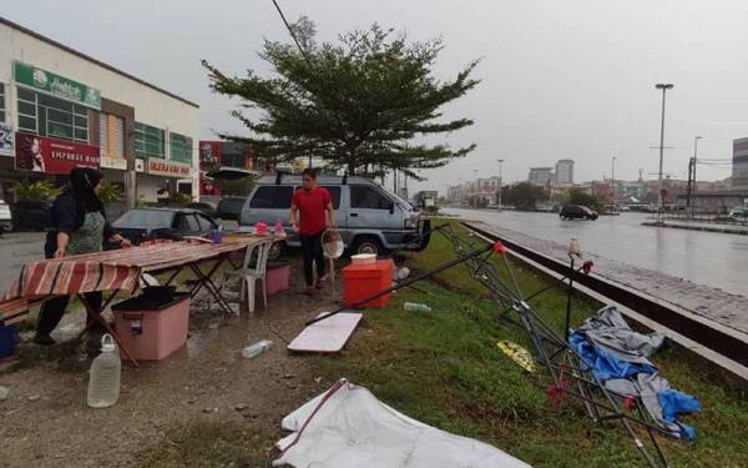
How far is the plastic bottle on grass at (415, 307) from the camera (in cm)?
703.7
